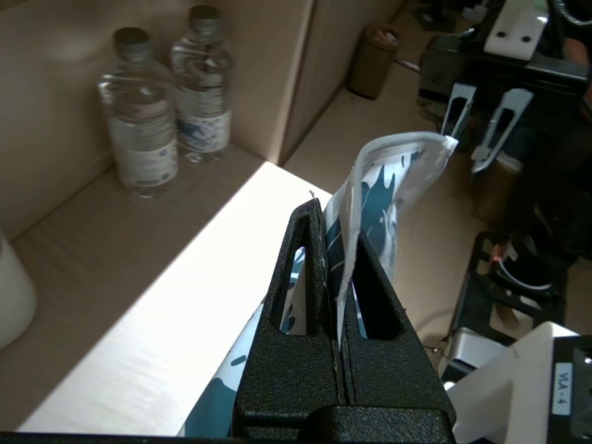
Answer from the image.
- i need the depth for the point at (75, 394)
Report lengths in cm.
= 33.8
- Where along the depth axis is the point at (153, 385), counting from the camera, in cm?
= 35.6
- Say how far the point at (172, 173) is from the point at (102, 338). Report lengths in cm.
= 20.0
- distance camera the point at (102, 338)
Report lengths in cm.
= 37.2
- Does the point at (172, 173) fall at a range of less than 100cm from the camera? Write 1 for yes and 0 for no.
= 1
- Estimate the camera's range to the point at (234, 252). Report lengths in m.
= 0.459
